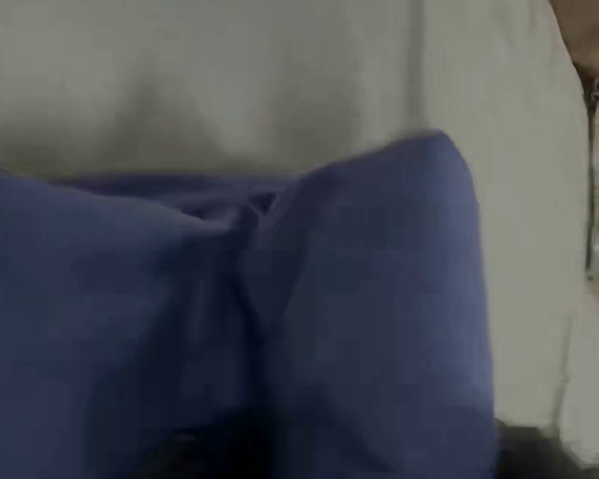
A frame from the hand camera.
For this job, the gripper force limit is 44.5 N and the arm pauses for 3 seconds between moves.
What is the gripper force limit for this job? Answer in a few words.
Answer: 44.5 N
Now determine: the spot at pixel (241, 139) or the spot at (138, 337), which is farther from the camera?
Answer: spot at pixel (241, 139)
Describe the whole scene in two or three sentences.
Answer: A piece of bluish-purple fabric with bunched folds fills much of the lower left and centre. Behind it is a pale, greyish-white surface with soft shadows, and a bit of brown shows in the top right corner. Dark, blurry shapes are visible along the bottom edge.
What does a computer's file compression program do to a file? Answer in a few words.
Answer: Reduces its storage size
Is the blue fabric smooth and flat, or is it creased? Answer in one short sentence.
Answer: The blue fabric is creased, with folds gathering near its middle.
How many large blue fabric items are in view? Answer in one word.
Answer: One
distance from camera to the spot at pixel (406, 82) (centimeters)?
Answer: 23.2
